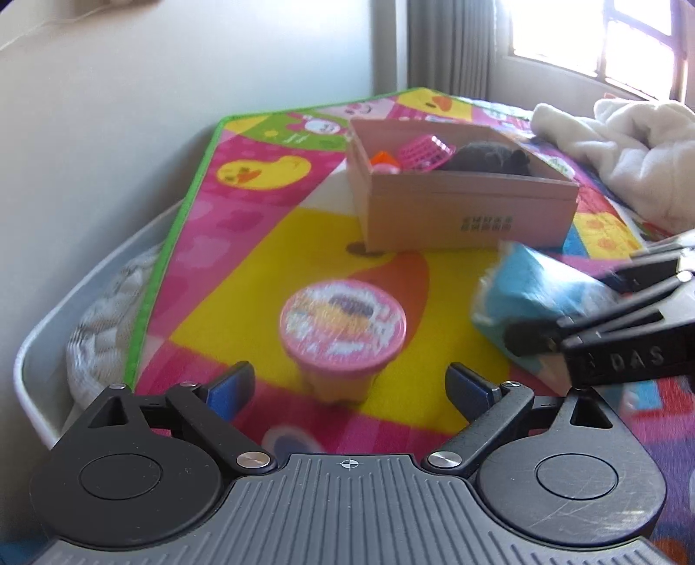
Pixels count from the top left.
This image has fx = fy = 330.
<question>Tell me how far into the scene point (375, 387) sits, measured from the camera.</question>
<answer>6.3 inches</answer>
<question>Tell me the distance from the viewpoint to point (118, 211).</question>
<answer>14.0 inches</answer>
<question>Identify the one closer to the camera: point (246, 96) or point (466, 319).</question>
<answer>point (466, 319)</answer>
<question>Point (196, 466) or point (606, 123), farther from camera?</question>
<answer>point (606, 123)</answer>
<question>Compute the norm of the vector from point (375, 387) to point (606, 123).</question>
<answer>29.2 inches</answer>
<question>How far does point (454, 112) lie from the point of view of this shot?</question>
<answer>27.8 inches</answer>
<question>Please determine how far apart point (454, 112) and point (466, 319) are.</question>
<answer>27.9 inches</answer>
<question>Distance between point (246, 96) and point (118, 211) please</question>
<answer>13.5 inches</answer>
